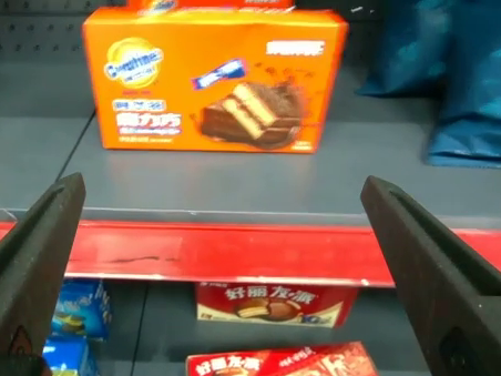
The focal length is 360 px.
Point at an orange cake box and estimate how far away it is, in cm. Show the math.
Pixel: (213, 77)
Opposite edges: (91, 76), (332, 81)
Apparent span = sqrt((332 - 91)^2 + (81 - 76)^2) = 241 px
True span ≈ 18.8 cm
Depth = focal length * true span / apparent span = 360 * 18.8 / 241 = 28.1 cm
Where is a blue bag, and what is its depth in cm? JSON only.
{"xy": [496, 130], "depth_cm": 28.1}
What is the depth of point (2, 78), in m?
0.43
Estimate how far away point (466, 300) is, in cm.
7.6
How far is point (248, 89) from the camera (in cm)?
28.5
